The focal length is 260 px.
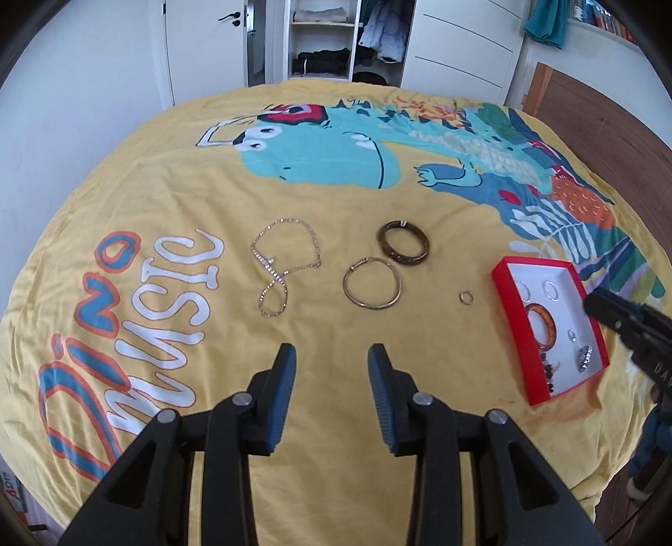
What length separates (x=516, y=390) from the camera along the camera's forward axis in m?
0.23

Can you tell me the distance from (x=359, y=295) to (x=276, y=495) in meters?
0.23

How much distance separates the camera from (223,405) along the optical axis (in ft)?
0.23

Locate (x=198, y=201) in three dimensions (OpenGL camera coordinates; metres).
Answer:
(-0.215, 0.130, -0.359)

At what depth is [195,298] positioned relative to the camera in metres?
0.27

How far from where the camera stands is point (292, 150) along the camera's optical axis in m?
0.47

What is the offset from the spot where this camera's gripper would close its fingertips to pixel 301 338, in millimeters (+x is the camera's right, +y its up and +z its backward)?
(-31, -22, -126)

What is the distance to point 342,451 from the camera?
192 millimetres

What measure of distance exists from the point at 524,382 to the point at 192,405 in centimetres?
36.9

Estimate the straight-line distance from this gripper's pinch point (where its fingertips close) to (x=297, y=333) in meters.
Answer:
0.14

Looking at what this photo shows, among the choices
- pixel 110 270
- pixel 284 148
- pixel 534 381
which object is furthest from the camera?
pixel 284 148

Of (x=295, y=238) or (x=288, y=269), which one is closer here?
(x=288, y=269)

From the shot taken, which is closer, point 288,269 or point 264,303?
point 264,303

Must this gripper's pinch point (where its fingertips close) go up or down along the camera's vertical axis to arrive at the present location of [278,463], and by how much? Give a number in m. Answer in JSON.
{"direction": "down", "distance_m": 0.121}

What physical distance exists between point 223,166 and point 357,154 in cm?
27.0

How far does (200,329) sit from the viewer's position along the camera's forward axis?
24.6 centimetres

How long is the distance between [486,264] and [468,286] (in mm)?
62

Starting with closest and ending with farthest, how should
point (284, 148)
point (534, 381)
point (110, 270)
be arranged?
point (534, 381), point (110, 270), point (284, 148)

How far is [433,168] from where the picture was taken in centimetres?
47.5

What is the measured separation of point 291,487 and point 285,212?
33.9 centimetres

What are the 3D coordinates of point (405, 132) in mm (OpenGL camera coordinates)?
(194, 402, -583)

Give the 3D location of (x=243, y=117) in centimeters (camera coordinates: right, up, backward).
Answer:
(-25.7, 47.8, -60.1)

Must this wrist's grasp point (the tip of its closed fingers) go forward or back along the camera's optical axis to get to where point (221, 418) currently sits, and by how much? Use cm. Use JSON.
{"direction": "back", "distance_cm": 6.5}

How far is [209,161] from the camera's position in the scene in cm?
43.4

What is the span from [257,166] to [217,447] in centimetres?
47.1

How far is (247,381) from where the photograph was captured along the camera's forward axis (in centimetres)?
22.2

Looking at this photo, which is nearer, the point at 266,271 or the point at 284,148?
the point at 266,271
